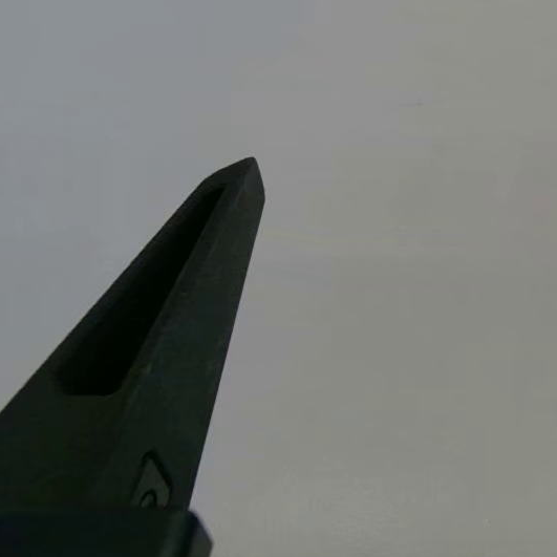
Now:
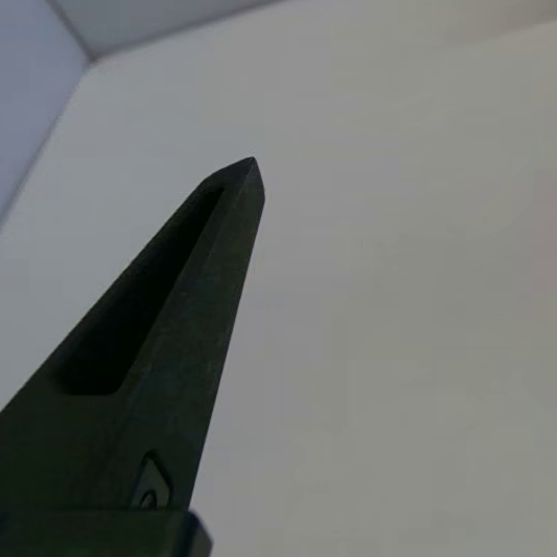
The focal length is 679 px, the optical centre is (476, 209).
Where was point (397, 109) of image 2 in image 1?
[438, 6]
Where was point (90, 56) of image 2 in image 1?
out of view
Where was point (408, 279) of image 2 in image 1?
[412, 145]
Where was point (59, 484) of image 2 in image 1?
on the gripper
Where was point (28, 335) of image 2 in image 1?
out of view
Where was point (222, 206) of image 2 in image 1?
on the gripper
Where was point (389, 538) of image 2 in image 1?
[327, 366]
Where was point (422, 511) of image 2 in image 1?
[371, 350]
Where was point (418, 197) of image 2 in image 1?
[441, 81]
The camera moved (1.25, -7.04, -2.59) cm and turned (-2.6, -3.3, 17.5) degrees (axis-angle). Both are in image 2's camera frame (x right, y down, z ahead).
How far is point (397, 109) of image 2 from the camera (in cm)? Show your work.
Match in image 1: (438, 6)
Lens distortion: small
With the camera's turn undone = (438, 6) rotated by (2.6, 3.3, -17.5) degrees = (412, -11)
Disparity in y = -11 − 109 = -120 px
Pixels from centre = -11 − 209 = -220 px
Depth = (focal length × move down − pixels from centre × move ahead) ÷ disparity = (679 × (-7.04) − (-220) × (-2.59)) ÷ (-120) = (-4780.16 − 569.8) ÷ (-120) = -5349.96 ÷ (-120) = 44.6 cm
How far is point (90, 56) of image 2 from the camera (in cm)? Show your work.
Match in image 1: out of view, so can't triangulate
Depth by eye ≈ 62.0 cm
